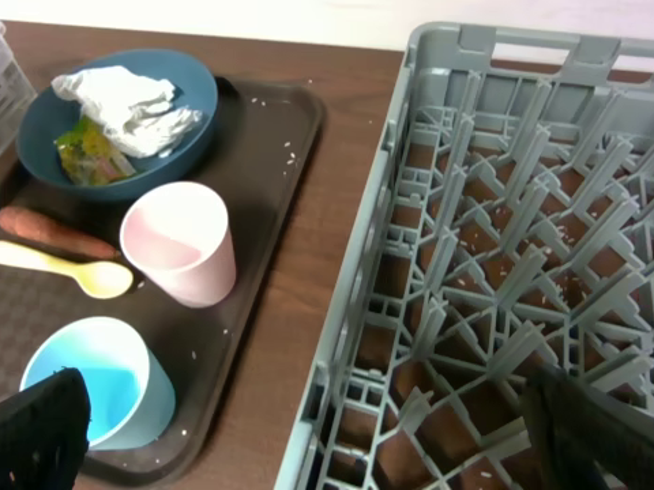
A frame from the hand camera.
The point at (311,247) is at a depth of 39 cm.
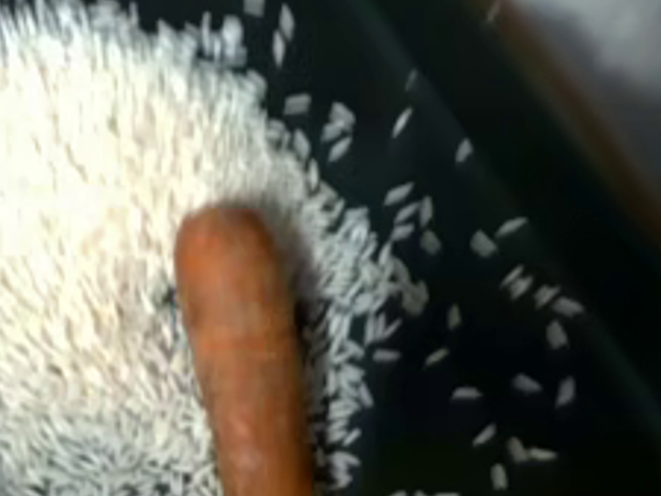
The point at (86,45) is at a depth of 26 cm.
